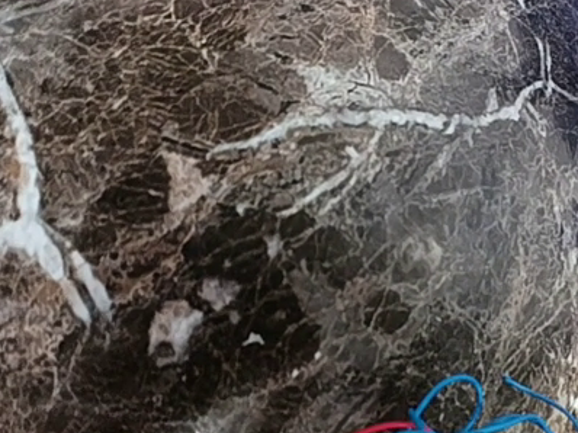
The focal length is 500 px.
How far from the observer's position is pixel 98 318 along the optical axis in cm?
10.8

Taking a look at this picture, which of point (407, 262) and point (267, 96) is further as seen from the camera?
point (407, 262)

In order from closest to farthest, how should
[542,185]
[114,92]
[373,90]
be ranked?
[114,92], [373,90], [542,185]

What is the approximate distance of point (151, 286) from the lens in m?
0.115

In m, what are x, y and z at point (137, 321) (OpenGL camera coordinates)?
(-0.036, -0.024, -0.112)

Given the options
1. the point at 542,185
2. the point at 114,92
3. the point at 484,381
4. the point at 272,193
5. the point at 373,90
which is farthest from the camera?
the point at 542,185

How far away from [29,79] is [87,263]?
4.5cm

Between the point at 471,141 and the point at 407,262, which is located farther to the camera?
the point at 471,141

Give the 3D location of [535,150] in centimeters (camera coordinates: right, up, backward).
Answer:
(11.3, 3.2, -21.0)

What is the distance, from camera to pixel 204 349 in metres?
0.121

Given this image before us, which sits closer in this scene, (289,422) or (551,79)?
(289,422)

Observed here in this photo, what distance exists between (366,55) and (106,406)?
0.422ft

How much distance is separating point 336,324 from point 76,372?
0.244 ft

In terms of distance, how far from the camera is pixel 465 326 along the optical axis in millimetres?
174

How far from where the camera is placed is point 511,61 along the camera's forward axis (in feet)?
0.676

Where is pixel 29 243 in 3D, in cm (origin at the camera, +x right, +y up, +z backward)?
(-5.8, -0.5, -10.1)

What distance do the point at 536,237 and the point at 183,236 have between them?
161mm

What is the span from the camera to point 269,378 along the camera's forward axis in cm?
13.0

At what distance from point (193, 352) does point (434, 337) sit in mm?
88

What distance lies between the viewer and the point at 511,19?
0.689 ft

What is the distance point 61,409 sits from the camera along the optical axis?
100mm

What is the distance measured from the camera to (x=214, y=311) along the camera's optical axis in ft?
0.404

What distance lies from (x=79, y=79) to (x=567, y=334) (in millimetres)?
237
